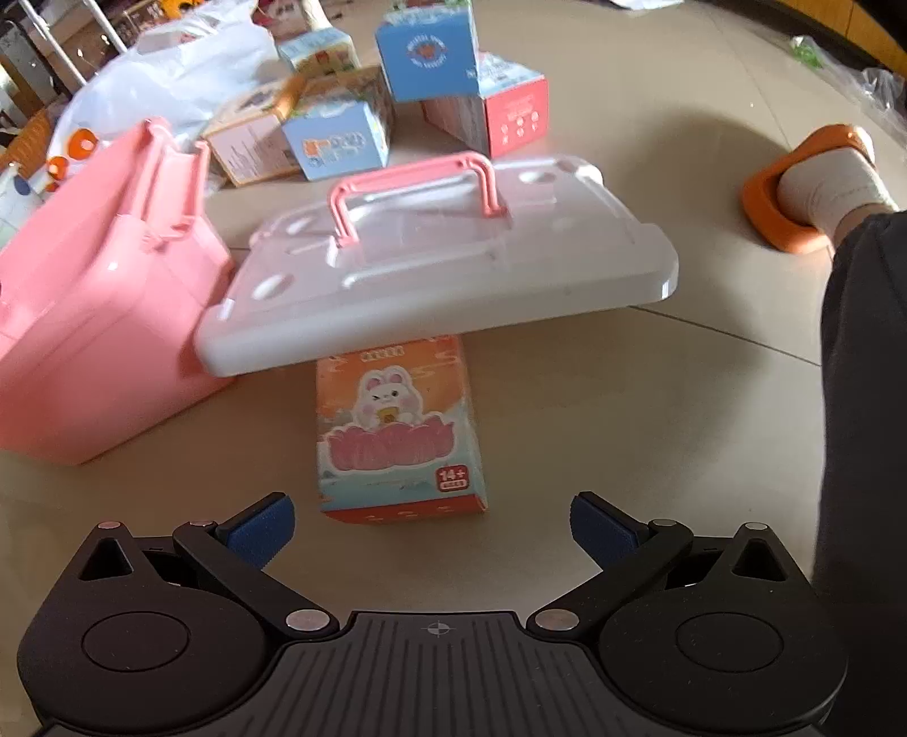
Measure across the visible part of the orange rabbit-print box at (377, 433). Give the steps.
Real size ~ 6.9 cm
Opposite edges: (318, 440), (473, 422)
Apparent size = sqrt((473 - 318)**2 + (440 - 422)**2) = 156 px
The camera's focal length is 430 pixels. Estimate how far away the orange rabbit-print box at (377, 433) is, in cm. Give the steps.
Distance = focal length * real size / apparent size = 430 * 6.9 / 156 = 19.0 cm
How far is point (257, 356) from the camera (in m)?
0.203
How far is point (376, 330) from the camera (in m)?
0.191
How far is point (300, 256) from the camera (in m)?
0.246
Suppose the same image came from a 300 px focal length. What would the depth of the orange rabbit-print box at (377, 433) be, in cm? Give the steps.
Distance = focal length * real size / apparent size = 300 * 6.9 / 156 = 13.3 cm
